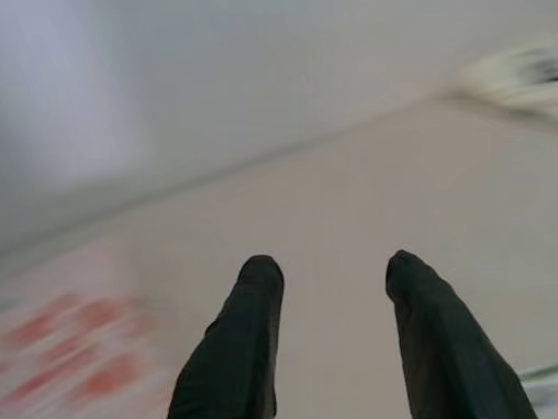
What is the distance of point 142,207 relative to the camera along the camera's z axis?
0.92 metres

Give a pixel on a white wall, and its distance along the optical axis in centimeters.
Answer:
[221,42], 87.5 centimeters

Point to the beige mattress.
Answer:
(365, 207)

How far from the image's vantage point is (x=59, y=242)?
86.8 cm

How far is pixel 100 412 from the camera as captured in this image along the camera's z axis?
417 millimetres

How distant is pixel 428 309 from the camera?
7.9 centimetres

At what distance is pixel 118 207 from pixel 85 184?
79 mm

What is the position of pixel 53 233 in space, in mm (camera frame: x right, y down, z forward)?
(-443, 47, 895)

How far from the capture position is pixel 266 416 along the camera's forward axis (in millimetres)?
70

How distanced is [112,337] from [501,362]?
19.73 inches

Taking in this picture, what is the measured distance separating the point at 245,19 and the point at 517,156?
615 mm

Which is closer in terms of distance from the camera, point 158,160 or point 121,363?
point 121,363

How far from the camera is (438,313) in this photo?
0.08 metres

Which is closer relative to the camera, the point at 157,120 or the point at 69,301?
the point at 69,301

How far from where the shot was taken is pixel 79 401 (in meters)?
0.43

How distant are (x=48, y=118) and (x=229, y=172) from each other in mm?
358

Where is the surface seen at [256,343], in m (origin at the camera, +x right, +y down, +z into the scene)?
(-0.004, 0.022, 0.073)

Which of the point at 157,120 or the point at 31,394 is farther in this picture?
the point at 157,120

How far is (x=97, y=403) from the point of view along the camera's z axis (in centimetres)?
42.7
